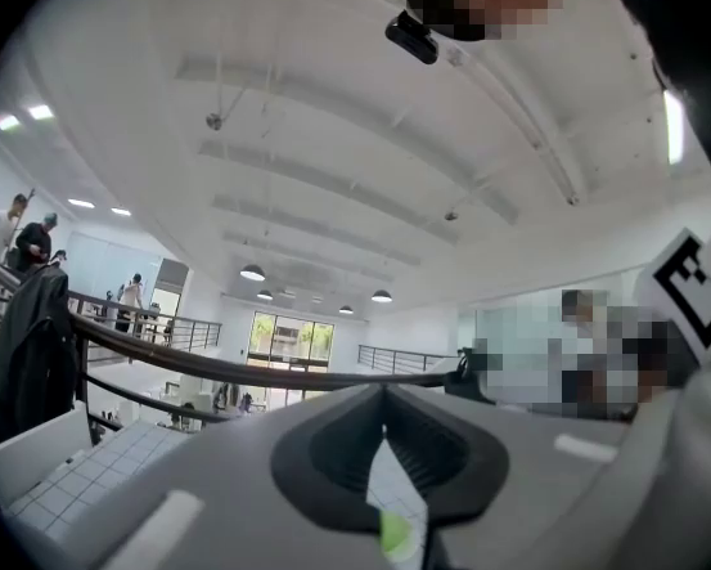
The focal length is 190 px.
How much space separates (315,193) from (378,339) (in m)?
4.60

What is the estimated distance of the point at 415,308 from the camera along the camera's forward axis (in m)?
5.11

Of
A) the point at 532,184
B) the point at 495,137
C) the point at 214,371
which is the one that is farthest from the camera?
the point at 532,184

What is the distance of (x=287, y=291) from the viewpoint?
611.6cm

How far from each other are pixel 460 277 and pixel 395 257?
1695mm

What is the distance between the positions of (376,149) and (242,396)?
22.560ft

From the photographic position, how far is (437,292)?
4.51 meters

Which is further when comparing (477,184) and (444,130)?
(477,184)

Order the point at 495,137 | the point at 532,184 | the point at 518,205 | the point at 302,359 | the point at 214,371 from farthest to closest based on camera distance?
the point at 302,359
the point at 518,205
the point at 532,184
the point at 495,137
the point at 214,371

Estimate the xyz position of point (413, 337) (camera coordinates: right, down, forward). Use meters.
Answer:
(1.579, 1.461, 5.048)

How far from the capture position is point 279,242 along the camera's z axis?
191.20 inches

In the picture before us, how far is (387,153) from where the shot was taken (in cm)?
243.0

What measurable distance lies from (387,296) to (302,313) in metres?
3.14

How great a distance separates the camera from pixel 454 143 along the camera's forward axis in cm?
202.0

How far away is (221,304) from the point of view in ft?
18.48

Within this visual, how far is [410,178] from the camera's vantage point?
109.14 inches

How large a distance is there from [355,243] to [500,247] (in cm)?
325.1

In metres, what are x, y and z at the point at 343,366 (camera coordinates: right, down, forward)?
(-0.411, 2.653, 6.064)

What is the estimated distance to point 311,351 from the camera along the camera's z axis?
6037mm

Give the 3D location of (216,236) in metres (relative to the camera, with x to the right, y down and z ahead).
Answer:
(-3.630, -1.270, 4.496)

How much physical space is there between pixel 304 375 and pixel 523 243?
170.30 inches

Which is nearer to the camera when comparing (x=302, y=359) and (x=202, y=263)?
(x=202, y=263)

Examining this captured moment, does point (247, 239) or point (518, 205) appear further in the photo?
point (247, 239)
